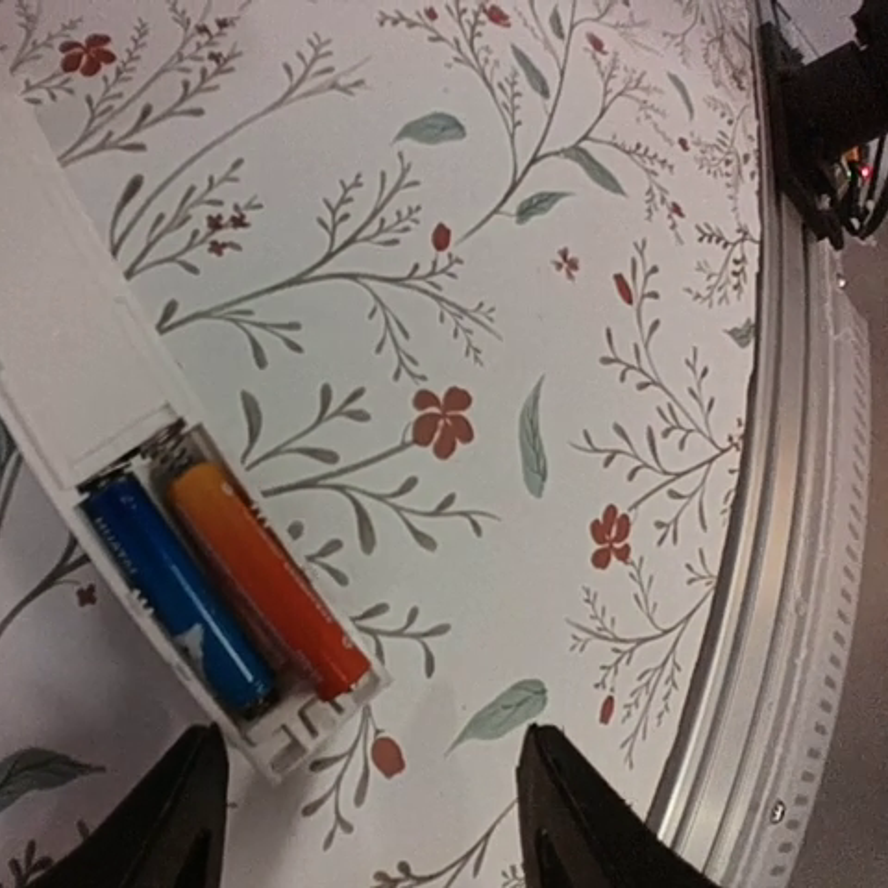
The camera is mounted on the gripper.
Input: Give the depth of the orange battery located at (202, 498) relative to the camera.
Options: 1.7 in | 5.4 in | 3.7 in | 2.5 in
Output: 3.7 in
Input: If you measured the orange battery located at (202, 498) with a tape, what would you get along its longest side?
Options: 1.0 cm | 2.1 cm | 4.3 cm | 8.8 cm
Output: 4.3 cm
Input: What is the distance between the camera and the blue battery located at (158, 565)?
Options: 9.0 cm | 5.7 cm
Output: 9.0 cm
